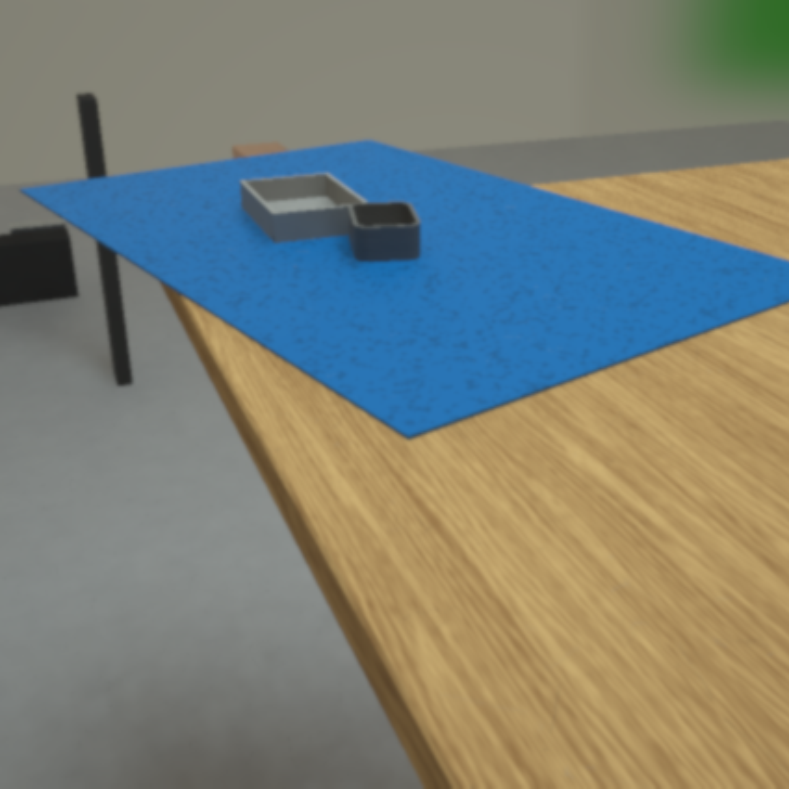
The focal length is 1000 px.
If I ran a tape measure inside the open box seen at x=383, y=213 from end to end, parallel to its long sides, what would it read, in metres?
0.07
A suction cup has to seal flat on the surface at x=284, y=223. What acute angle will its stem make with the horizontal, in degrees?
1
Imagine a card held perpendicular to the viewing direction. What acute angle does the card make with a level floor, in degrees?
64
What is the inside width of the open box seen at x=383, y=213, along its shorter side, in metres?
0.05
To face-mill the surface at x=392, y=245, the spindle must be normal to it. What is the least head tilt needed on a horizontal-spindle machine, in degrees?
0
